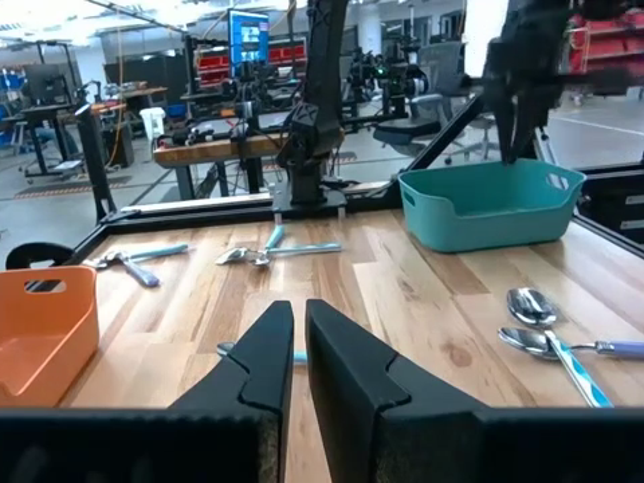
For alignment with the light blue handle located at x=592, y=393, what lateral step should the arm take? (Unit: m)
right 0.217
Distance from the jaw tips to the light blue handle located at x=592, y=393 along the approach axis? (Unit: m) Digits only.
0.149
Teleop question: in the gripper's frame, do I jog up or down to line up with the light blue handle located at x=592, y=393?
down
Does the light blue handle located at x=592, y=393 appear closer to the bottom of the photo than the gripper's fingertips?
yes
